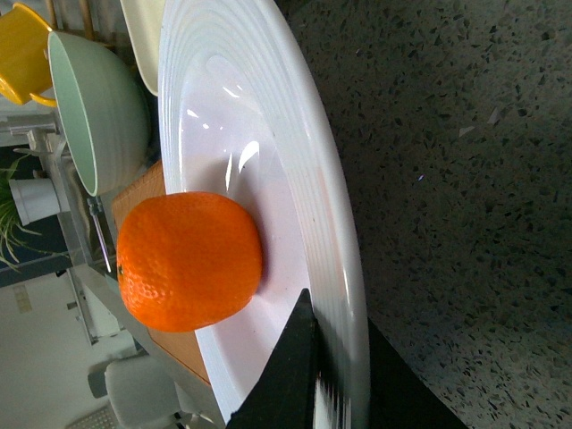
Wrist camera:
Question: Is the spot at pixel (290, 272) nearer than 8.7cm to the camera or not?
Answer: No

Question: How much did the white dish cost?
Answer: I can't tell the dish's cost from the photo.

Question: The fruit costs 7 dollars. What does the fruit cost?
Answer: The fruit costs 7 dollars.

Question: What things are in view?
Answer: Orange fruit, white dish, pale green bowl, yellow mug, potted plant, speckled countertop, black gripper

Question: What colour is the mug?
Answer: Yellow

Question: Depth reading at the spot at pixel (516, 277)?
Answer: 10.4cm

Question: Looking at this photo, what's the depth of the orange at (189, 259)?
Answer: 14.7cm

